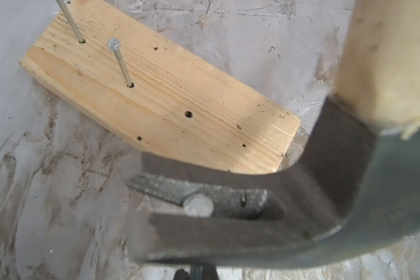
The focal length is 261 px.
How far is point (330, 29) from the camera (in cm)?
24.7
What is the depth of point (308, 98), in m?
0.229
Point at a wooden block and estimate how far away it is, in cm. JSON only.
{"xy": [159, 99], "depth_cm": 18.7}
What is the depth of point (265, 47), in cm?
24.2
